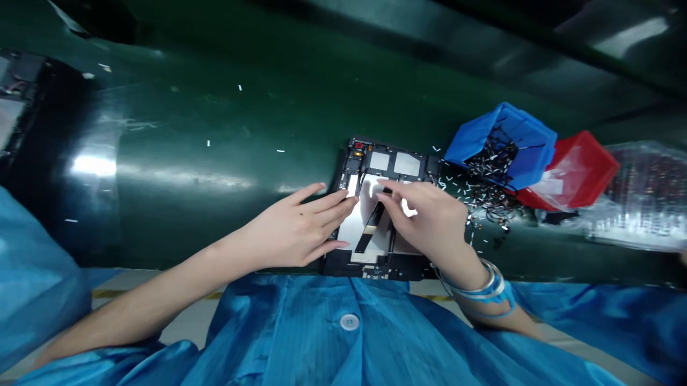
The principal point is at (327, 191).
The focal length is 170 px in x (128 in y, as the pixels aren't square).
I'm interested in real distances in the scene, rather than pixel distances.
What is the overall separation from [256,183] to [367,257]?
0.646 ft

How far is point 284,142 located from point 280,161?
0.037 metres

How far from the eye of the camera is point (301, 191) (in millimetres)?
167

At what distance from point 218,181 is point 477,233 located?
43.1 centimetres

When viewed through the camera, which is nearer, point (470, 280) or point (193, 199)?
point (470, 280)

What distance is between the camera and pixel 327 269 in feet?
0.678

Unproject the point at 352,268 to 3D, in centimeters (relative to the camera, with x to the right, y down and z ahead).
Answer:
(3.2, 13.2, 21.4)

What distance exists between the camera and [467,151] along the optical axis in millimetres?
243

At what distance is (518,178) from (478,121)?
135 mm

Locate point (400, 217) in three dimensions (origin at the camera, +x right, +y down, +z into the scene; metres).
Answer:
(0.082, 0.039, 0.185)

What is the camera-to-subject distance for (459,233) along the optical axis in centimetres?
16.6

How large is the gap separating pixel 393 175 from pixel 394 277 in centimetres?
18.5

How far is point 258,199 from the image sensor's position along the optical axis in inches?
8.83

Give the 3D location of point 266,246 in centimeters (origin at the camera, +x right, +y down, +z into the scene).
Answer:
(-5.5, 6.5, 14.9)

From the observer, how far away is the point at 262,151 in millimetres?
230

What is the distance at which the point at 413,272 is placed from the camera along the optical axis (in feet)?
0.755

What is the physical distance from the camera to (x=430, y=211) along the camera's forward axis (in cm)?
15.5

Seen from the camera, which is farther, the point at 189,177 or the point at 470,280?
the point at 189,177

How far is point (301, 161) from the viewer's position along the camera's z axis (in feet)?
0.790

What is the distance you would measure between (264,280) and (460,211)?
13.09 inches
